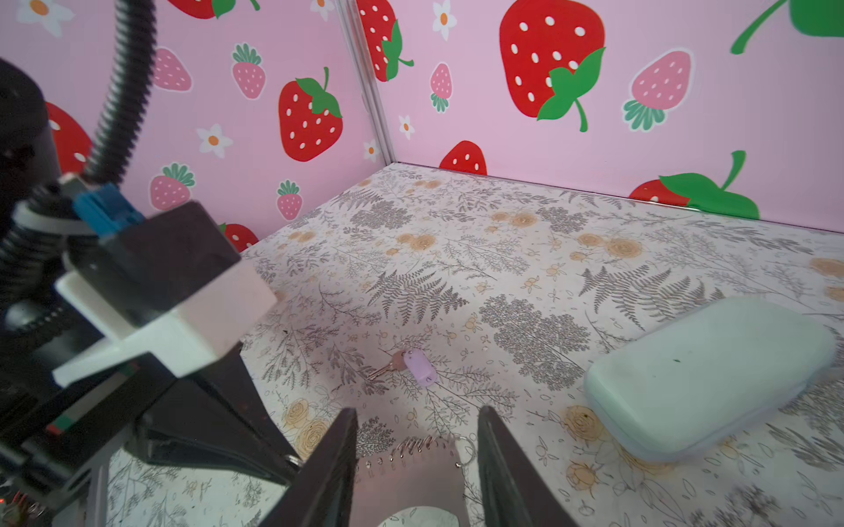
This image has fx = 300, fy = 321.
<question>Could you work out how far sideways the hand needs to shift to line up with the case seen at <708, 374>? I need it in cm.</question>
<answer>right 21.1 centimeters</answer>
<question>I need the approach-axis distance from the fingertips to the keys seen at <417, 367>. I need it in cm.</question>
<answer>about 17.6 centimeters</answer>
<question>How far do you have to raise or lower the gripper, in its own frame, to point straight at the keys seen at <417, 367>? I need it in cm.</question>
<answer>down 15.9 centimeters</answer>
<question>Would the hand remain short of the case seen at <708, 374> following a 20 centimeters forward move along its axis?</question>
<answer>no</answer>
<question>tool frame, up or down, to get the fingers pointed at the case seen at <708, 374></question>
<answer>down</answer>
